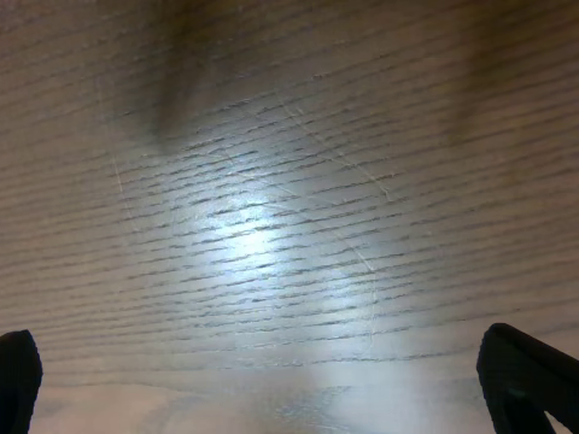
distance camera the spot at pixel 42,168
Maybe 14.3 centimetres.
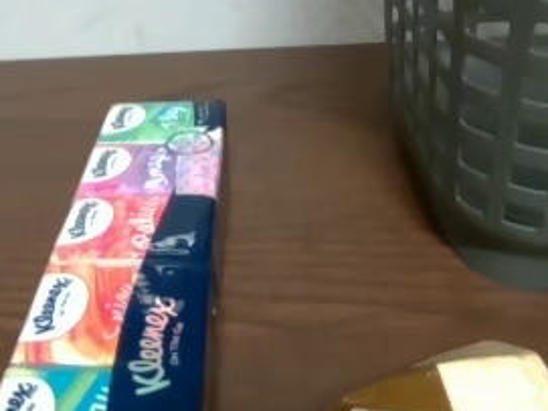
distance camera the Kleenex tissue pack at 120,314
Maybe 26.0 centimetres.
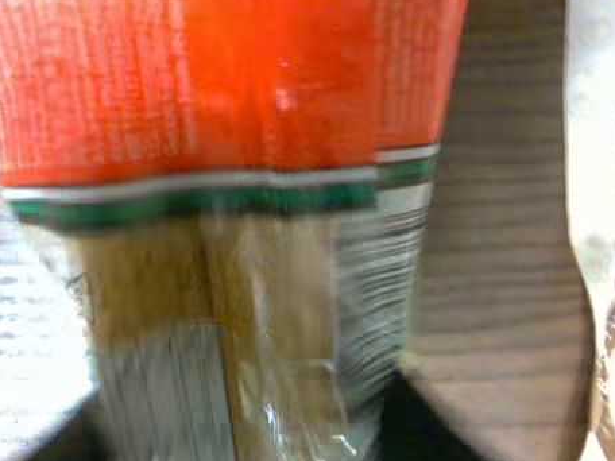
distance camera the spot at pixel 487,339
Maybe 11.7 centimetres.
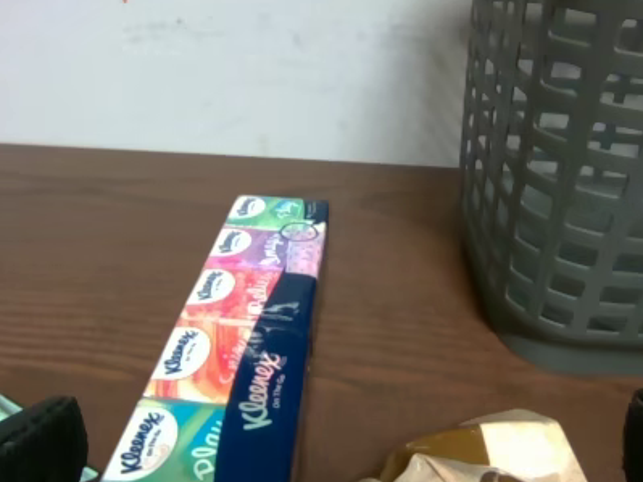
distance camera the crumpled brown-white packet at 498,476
Maybe 21.8 centimetres.
